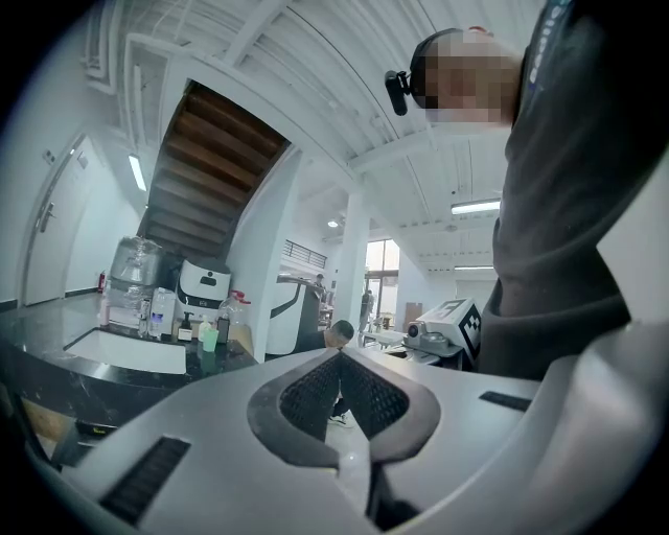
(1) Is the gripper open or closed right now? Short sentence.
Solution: The gripper is open, with a gap between its dark textured fingers.
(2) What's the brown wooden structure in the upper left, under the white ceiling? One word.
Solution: Stairs
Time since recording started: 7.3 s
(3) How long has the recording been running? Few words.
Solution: 7.3 seconds
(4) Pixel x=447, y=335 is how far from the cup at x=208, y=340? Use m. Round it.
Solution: Looks like 0.8 m.
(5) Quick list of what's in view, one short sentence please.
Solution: A person in dark clothes, a staircase, a door, a dark countertop with a sink and bottles, ceiling lights, and the gripper.
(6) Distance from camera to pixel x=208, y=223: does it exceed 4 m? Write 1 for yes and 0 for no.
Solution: 0
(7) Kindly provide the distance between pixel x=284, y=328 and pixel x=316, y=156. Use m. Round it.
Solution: It's about 1.9 m.
